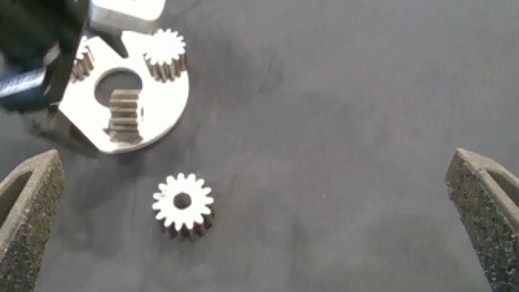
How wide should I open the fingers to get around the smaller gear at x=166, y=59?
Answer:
Around 3.9 cm, I'd say.
